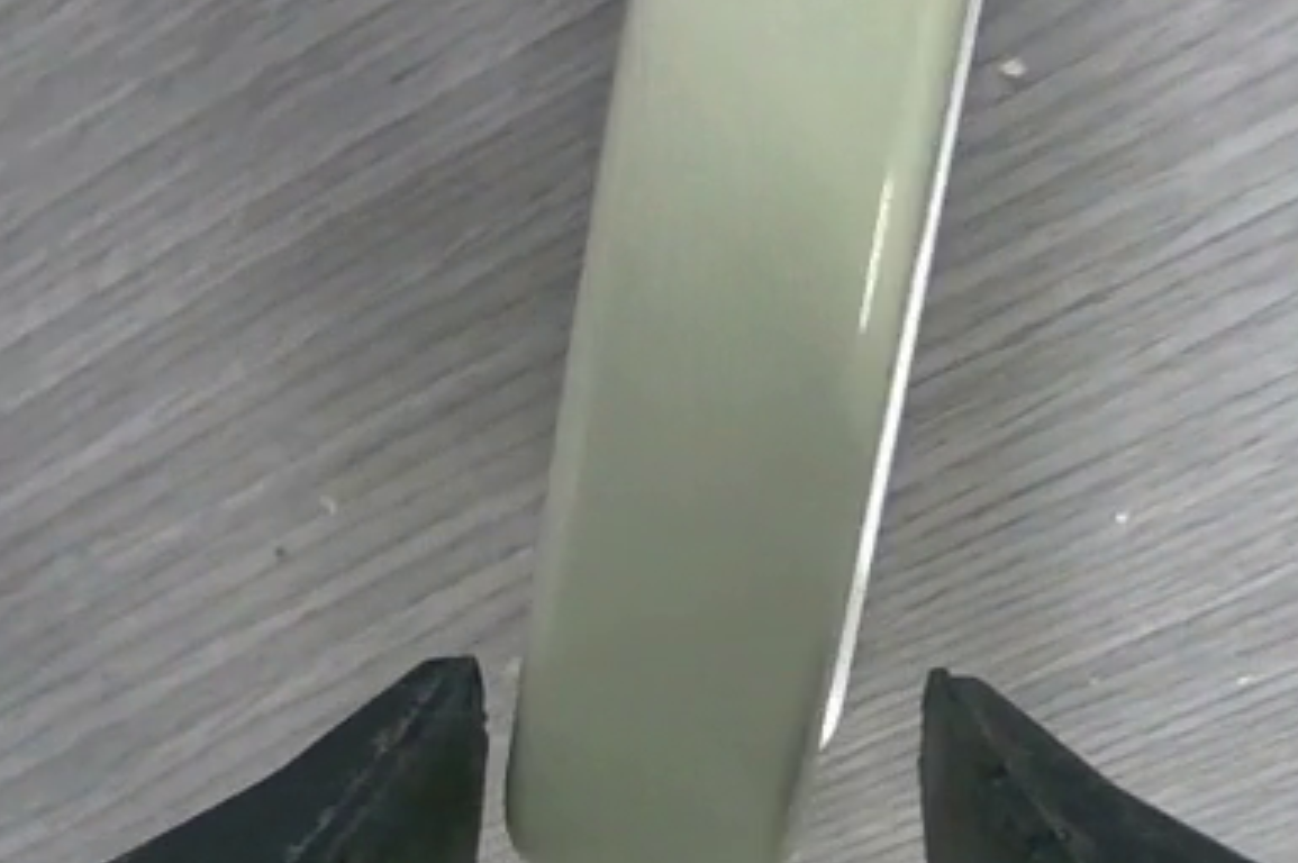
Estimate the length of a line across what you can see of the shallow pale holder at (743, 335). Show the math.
True span: about 2.8 cm
Endpoints: (579, 304), (903, 366)
Span in pixels = sqrt((903 - 579)^2 + (366 - 304)^2) = 330 px
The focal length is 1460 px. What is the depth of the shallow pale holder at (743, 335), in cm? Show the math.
Distance from the camera = focal length * true span / span in pixels = 1460 * 2.8 / 330 = 12.4 cm
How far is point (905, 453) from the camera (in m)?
0.171
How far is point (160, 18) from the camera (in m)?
0.164
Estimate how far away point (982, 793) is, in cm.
10.7
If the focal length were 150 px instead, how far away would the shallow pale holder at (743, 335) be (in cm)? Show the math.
Distance from the camera = focal length * true span / span in pixels = 150 * 2.8 / 330 = 1.3 cm
